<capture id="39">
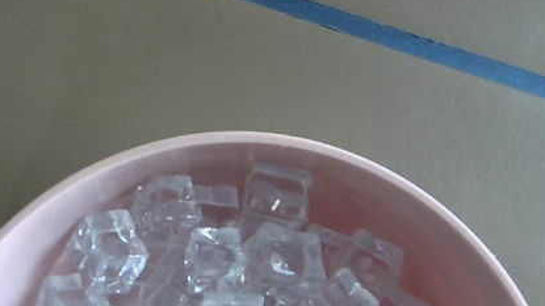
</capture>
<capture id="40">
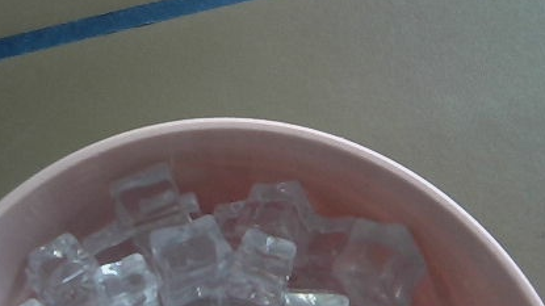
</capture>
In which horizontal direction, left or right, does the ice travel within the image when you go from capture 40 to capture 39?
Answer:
Left.
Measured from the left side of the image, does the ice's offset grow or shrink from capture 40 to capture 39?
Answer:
Shrink.
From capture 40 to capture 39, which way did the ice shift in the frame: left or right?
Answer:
Left.
